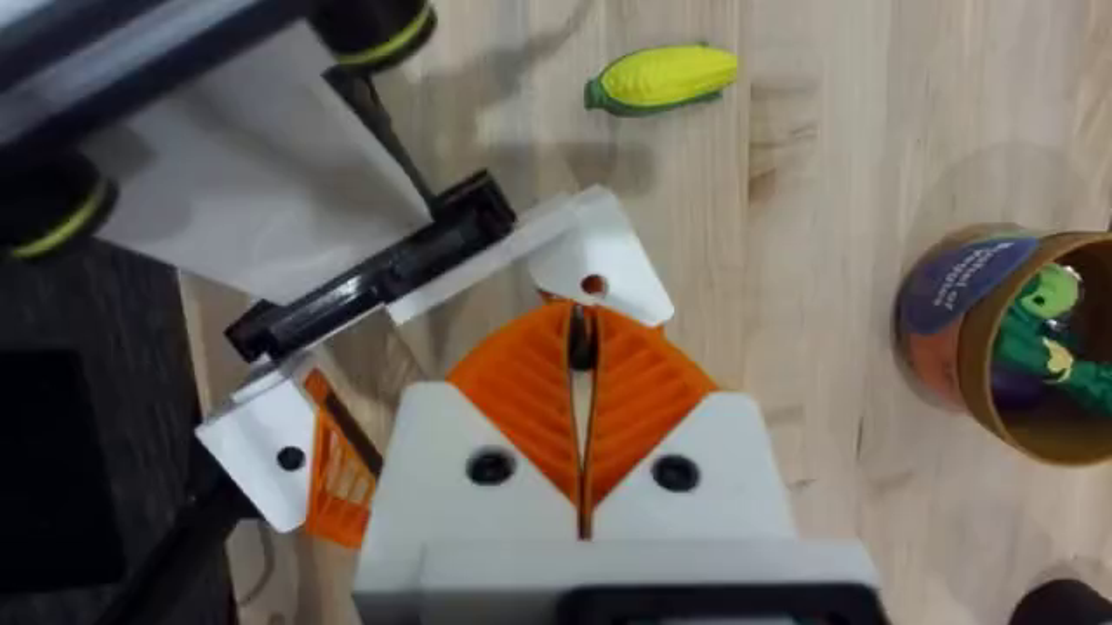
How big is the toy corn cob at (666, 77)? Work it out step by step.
Real size ≈ 9.2 cm
Edges: (584, 96), (737, 61)
Apparent size = √((737 − 584)² + (96 − 61)²) = 157 px
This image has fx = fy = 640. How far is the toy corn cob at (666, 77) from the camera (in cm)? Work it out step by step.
Distance from the camera = focal length × real size ÷ apparent size = 640 × 9.2 ÷ 157 = 37.5 cm
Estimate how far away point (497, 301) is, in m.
0.41
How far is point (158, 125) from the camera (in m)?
0.11
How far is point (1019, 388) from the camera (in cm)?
42.0
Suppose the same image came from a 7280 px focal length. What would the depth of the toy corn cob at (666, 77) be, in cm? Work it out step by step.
Distance from the camera = focal length × real size ÷ apparent size = 7280 × 9.2 ÷ 157 = 426.6 cm
